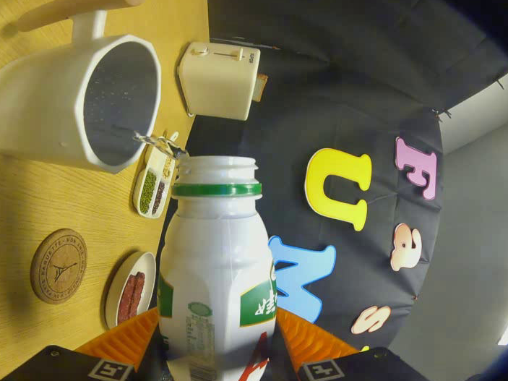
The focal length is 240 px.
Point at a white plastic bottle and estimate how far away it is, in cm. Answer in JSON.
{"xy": [216, 283], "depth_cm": 8.8}
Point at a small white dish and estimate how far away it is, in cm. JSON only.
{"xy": [142, 262], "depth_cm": 44.9}
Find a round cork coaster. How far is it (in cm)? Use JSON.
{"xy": [58, 262], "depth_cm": 21.3}
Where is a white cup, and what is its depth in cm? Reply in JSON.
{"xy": [65, 101], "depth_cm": 6.5}
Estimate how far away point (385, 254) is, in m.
0.861
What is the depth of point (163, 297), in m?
0.100
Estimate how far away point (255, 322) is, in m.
0.096
